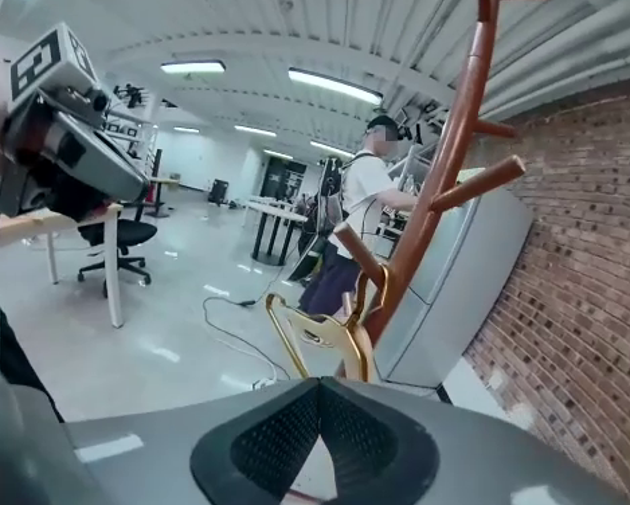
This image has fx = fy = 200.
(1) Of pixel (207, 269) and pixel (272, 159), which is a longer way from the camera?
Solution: pixel (272, 159)
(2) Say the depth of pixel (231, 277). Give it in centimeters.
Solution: 213
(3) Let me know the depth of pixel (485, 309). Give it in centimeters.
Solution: 107
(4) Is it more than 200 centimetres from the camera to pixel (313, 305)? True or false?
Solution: False.
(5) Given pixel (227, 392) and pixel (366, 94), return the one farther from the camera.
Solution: pixel (366, 94)
